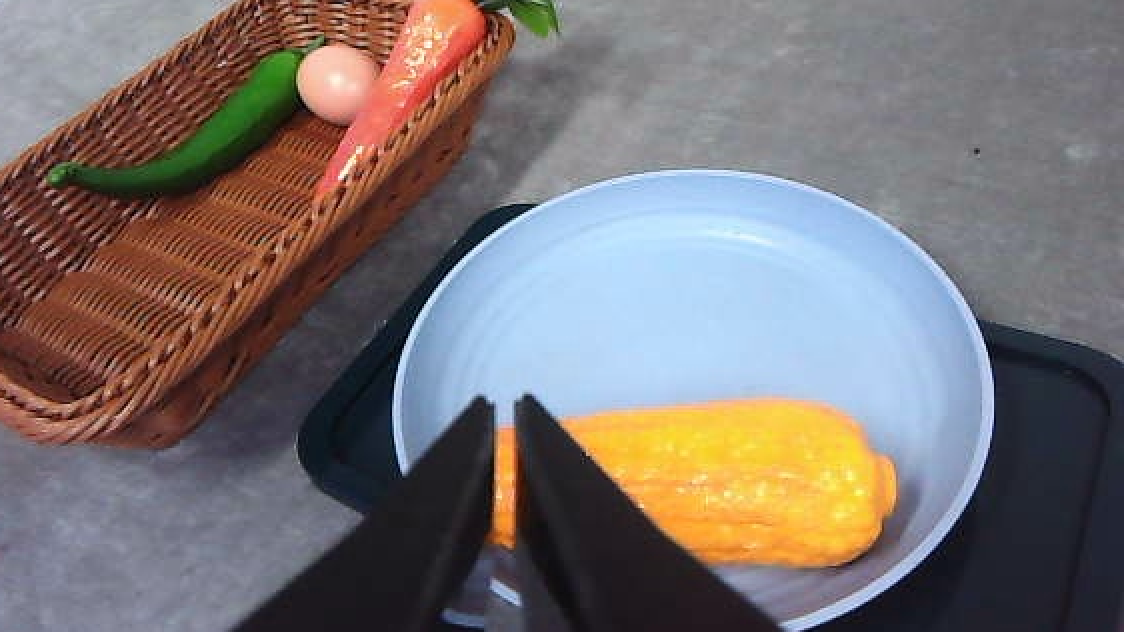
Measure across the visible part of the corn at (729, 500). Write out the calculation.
Real size ≈ 4.5 cm
Edge pixels: (729, 401), (729, 563)
Size in the image = 563 - 401 = 162 px
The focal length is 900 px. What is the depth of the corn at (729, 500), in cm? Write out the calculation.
Depth = focal length × real size / size in the image = 900 × 4.5 / 162 = 25.0 cm
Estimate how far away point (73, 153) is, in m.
0.45
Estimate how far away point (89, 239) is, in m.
0.46
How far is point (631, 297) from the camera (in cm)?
36.5
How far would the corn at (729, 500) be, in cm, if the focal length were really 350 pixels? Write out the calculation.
Depth = focal length × real size / size in the image = 350 × 4.5 / 162 = 9.7 cm
